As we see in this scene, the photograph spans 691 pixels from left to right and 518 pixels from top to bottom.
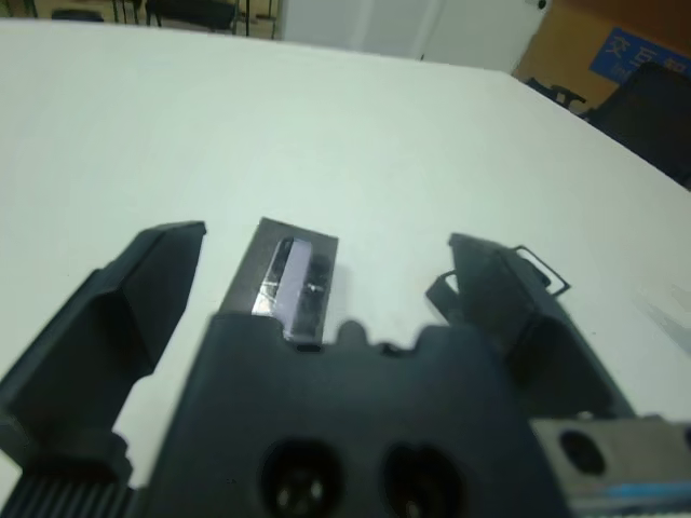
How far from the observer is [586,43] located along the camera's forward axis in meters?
1.58

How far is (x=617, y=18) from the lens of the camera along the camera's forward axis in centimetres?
147.3

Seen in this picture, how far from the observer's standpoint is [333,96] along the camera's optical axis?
0.47 metres

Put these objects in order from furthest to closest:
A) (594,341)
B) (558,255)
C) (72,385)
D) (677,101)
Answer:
(677,101)
(558,255)
(594,341)
(72,385)

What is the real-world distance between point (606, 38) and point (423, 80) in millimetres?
1644

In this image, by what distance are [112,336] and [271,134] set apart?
1.044 ft

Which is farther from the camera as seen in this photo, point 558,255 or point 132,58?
point 132,58

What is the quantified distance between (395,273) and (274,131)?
220 mm

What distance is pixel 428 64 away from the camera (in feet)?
2.36

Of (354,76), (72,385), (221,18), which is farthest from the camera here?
(221,18)

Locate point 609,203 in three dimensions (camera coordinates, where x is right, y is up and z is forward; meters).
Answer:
(0.386, 0.078, 0.430)

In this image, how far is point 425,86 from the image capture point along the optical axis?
598 mm

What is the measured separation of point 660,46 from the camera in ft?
4.46

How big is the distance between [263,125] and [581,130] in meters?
0.67

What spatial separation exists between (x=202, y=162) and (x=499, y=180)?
1.129 feet

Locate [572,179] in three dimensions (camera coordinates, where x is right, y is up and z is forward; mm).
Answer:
(355, 117, 457)

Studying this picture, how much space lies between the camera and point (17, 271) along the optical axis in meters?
0.18

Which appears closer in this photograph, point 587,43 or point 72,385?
point 72,385

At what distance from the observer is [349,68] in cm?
57.0

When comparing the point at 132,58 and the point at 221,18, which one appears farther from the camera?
the point at 221,18

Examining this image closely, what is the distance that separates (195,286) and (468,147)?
412 millimetres

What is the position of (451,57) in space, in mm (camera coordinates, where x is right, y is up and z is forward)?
(1028, 1667, 2608)

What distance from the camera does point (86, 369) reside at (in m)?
0.07
